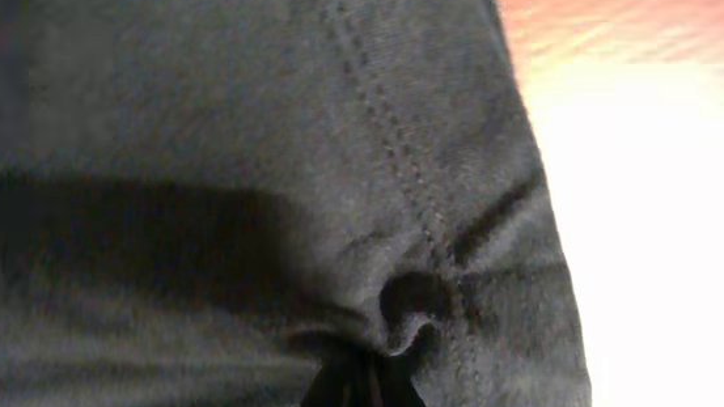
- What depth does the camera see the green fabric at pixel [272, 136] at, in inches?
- 3.4 inches
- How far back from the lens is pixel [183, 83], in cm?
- 8.1 centimetres
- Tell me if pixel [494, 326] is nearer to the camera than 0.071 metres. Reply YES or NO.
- NO
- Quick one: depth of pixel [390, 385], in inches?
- 2.9 inches
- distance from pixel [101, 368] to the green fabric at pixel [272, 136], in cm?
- 6.4 centimetres
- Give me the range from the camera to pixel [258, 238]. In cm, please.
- 9.0 centimetres
